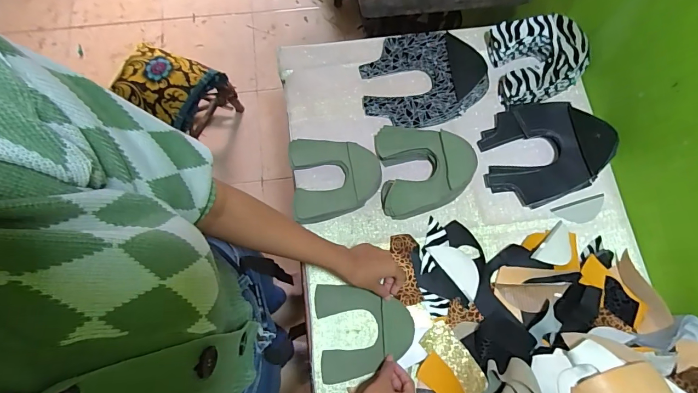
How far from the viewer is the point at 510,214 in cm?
69.3

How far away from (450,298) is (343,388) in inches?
9.11

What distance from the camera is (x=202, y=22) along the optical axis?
5.322 feet

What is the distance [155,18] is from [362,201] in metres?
1.48

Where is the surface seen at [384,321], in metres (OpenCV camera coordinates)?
(0.060, 0.212, 0.636)

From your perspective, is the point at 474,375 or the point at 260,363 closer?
the point at 260,363

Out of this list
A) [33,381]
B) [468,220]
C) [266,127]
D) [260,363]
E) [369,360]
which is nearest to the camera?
[33,381]

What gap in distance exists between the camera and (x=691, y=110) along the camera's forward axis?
541 millimetres

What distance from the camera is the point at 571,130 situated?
689 millimetres

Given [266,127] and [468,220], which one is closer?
[468,220]

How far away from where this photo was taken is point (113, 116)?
0.27 m

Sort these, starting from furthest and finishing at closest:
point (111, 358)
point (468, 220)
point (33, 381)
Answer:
point (468, 220) → point (111, 358) → point (33, 381)

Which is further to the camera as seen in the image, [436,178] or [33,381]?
[436,178]

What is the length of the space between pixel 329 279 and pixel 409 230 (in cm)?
16.9

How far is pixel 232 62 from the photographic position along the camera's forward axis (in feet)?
5.23

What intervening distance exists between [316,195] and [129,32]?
1.44 meters

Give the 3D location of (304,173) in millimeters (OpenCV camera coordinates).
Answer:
(-82, -43, 699)

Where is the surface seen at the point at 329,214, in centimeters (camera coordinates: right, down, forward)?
(-3.6, 3.2, 66.9)

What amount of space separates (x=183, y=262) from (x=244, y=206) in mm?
176

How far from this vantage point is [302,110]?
75.2cm

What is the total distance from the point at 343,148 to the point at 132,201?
48.0 centimetres

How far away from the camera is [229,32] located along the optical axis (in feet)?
5.31

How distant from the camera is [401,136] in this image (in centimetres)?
69.4
